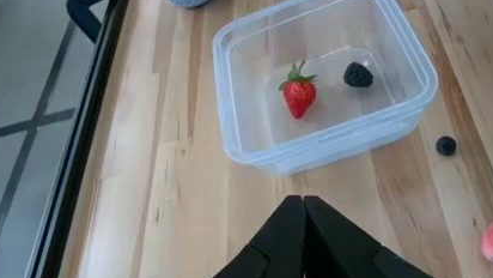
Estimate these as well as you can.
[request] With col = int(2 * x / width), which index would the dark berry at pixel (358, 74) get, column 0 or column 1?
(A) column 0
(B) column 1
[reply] (B)
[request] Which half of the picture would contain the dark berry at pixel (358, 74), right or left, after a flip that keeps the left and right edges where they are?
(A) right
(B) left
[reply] (A)
